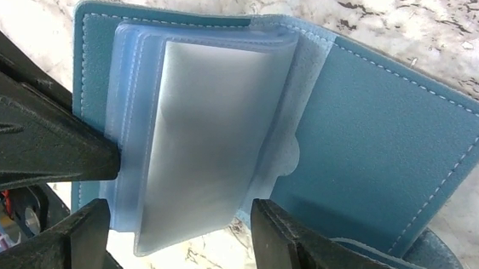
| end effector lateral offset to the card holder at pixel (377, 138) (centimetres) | right 7.0 |
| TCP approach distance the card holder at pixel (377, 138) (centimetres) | 0.7 |
